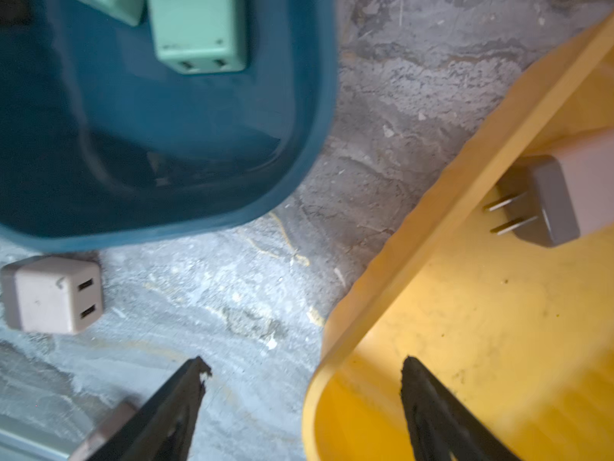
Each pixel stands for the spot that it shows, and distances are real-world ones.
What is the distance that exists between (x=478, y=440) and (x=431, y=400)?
0.049 ft

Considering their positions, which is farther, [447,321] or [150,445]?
[447,321]

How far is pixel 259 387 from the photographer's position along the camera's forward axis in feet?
0.61

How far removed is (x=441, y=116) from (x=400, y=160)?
3.0 centimetres

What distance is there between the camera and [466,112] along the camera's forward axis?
14.1cm

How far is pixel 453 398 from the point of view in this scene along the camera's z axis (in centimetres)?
7.4

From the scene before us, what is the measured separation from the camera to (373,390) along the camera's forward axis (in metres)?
0.17

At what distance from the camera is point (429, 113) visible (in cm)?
14.3

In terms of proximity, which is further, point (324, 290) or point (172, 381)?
point (324, 290)

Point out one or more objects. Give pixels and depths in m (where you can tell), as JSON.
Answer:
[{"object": "yellow tray", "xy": [468, 339], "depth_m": 0.165}, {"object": "blue tray", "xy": [319, 120]}]

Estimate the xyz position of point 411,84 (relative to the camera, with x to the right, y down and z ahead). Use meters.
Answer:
(0.057, -0.074, 0.141)

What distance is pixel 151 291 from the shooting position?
179 mm

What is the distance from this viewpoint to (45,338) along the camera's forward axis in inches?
7.63

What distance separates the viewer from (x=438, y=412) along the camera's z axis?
7.1 centimetres

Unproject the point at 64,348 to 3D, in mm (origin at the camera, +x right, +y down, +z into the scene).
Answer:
(-183, 83, 194)

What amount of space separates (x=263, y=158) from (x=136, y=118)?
0.262ft

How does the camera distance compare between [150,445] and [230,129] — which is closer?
[150,445]

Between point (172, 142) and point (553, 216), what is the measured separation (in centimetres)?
20.3
